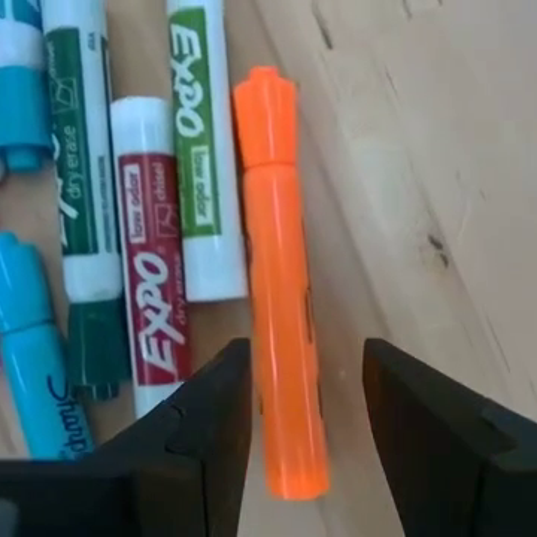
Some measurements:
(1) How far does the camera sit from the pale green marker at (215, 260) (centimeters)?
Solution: Around 13.2 centimeters
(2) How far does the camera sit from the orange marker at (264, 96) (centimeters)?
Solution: Around 13.4 centimeters
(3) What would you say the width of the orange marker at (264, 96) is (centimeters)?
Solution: Around 1.6 centimeters
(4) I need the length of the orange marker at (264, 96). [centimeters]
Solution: Around 11.9 centimeters
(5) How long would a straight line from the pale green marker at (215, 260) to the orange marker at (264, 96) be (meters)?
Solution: Around 0.048 meters
